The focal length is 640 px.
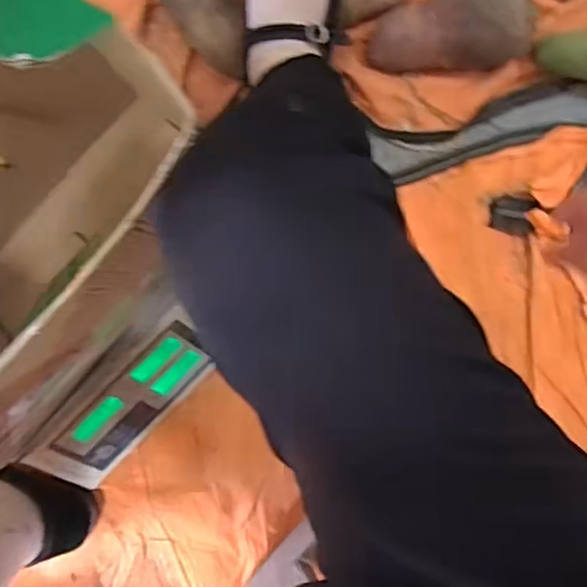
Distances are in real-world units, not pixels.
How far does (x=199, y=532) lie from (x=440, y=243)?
0.403 metres

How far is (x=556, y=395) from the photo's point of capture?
68.9 centimetres

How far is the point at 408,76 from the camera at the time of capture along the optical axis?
67.1 centimetres

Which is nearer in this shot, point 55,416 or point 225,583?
point 55,416

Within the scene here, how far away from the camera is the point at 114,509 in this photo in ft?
2.359

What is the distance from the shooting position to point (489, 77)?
0.676m

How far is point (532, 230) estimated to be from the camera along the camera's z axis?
676mm

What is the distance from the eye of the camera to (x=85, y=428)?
660mm

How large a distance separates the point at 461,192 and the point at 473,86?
11.6cm

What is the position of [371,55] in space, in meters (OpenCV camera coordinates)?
(0.083, -0.252, 0.661)

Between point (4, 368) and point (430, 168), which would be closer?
point (4, 368)

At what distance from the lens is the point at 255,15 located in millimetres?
582

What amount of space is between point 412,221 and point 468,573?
405 millimetres

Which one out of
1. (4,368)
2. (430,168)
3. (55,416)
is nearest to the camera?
(4,368)

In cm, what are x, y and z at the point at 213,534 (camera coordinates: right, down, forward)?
(-8.5, 25.5, 70.4)

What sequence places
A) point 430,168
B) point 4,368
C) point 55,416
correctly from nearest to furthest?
point 4,368
point 55,416
point 430,168

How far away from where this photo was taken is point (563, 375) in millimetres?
689

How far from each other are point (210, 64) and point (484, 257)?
36.0cm

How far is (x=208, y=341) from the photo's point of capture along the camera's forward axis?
0.311m

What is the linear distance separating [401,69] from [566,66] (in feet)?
0.565

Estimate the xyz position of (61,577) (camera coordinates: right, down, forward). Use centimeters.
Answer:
(-25.1, 30.6, 71.9)

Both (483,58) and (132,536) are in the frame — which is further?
(132,536)

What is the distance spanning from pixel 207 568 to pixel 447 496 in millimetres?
433
